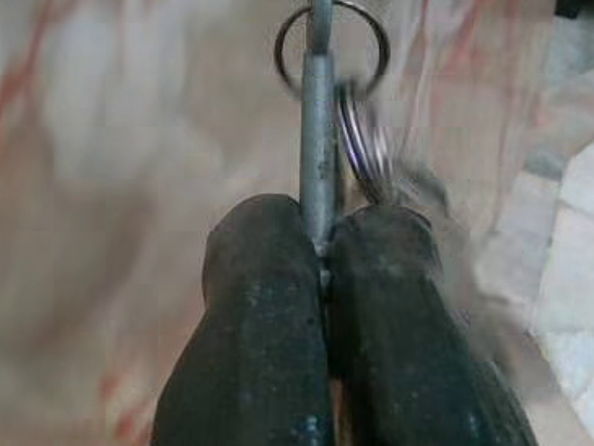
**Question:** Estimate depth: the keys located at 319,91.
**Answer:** 10.7 cm

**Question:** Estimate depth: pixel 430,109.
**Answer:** 41.6 cm

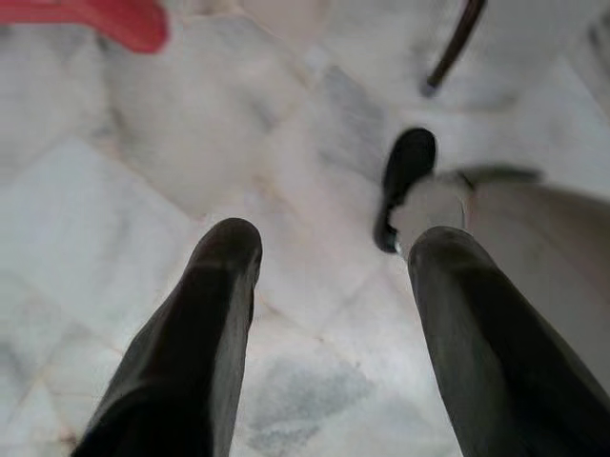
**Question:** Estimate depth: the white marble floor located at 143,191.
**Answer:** 64.0 cm

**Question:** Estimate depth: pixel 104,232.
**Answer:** 65.7 cm

